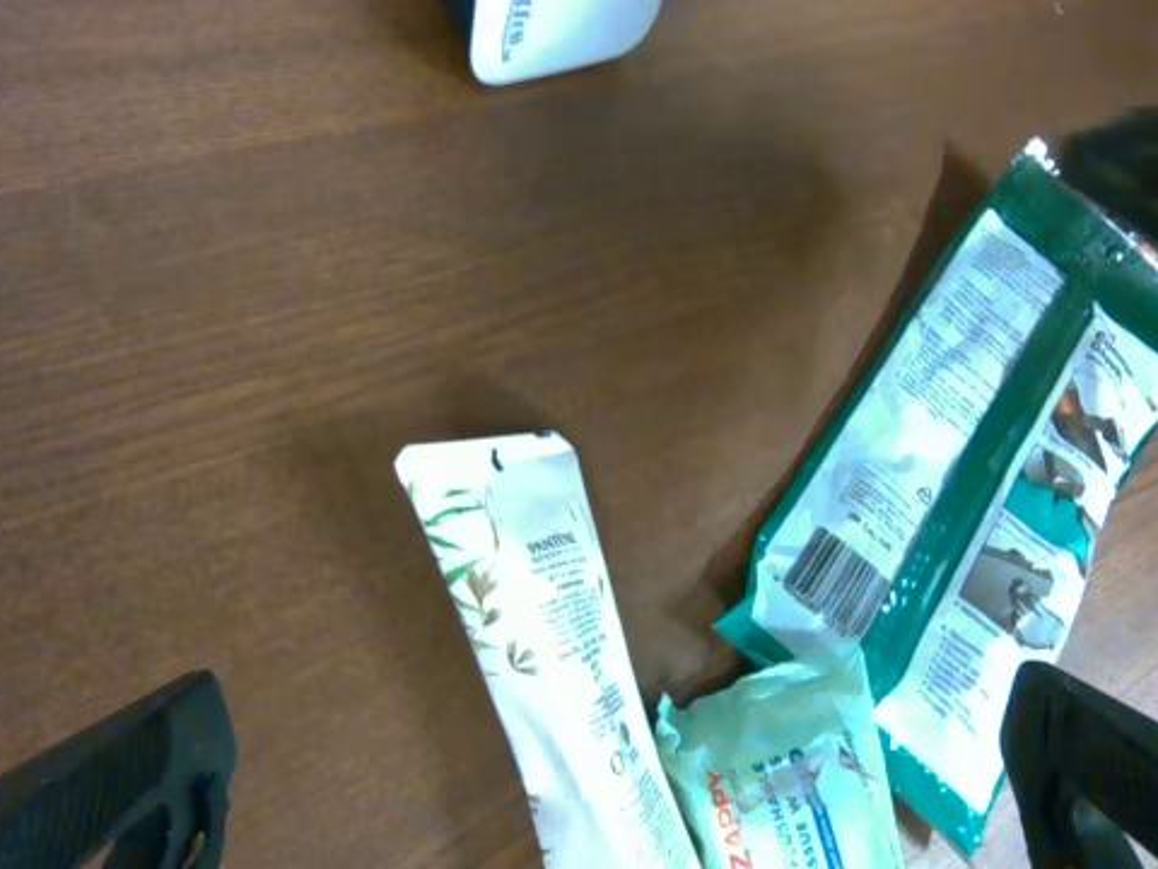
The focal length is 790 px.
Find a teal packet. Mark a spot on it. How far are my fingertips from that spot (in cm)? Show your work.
Where the fingertips would meet: pixel (615, 713), depth ≈ 9.5 cm
Teal packet: pixel (927, 534), depth ≈ 31.5 cm
Ahead = object depth - fingertip depth = 31.5 - 9.5 = 22.0 cm
Right of the fingertips ≈ 12.4 cm
Down from the fingertips ≈ 0.6 cm
Distance = √(ahead² + right² + down²) = √(22.0² + 12.4² + 0.6²) = 25.3 cm
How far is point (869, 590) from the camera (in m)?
0.301
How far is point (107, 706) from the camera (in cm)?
22.2
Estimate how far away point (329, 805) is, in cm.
23.5
